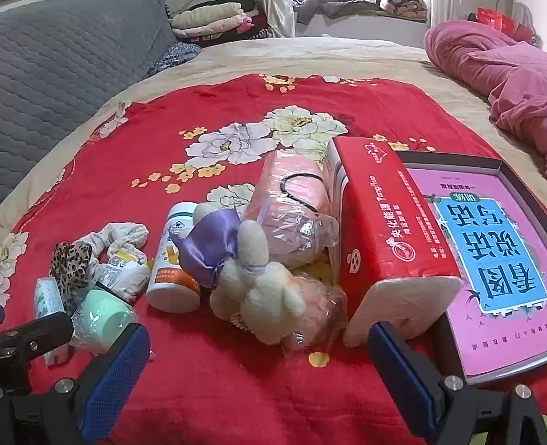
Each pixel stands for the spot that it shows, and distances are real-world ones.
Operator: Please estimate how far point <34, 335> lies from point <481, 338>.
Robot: The straight-line distance between point <34, 335> and point <481, 338> is 12.4 in.
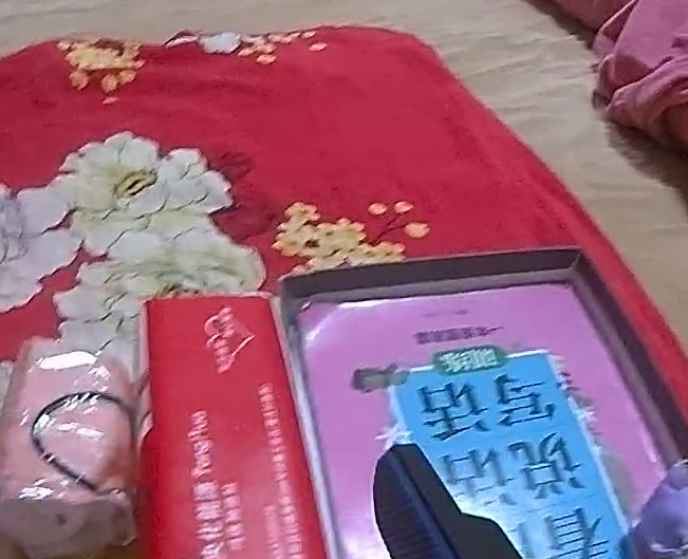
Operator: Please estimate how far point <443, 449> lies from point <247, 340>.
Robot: The straight-line distance between point <443, 449> and point <247, 340> is 5.3 in.
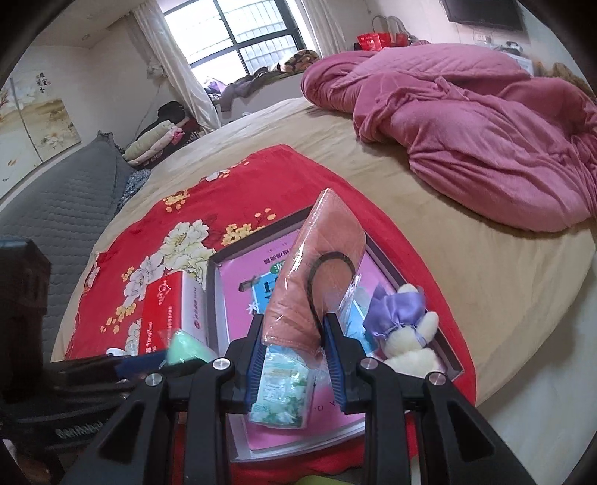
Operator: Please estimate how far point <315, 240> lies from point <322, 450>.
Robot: The straight-line distance between point <315, 240> and point <322, 450> is 7.4 in.
